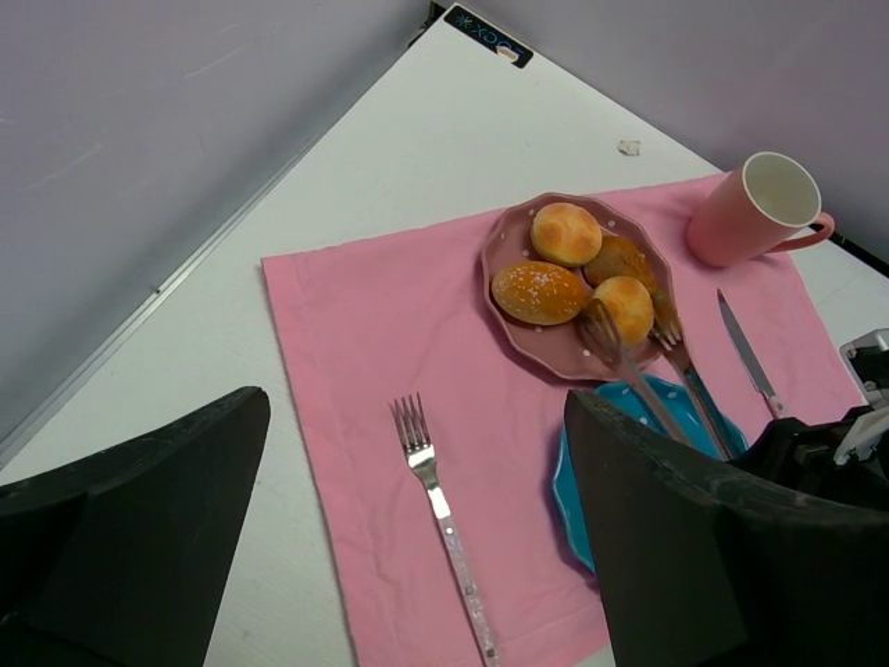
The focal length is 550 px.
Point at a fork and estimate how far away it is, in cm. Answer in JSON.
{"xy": [409, 416], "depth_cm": 45.5}
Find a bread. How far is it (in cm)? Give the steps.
Location: (566, 232)
Opposite edges: (534, 224), (598, 245)
Size in pixels = √((598 - 534)² + (245 - 224)²) = 67 px
True size ≈ 6.3 cm
Depth = focal length × true size / size in pixels = 550 × 6.3 / 67 = 51.7 cm
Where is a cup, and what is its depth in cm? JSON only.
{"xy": [767, 200], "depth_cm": 53.2}
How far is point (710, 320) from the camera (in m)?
0.55
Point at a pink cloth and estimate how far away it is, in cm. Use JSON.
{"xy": [381, 318], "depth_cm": 48.2}
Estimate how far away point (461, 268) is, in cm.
51.3
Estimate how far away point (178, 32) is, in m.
0.36
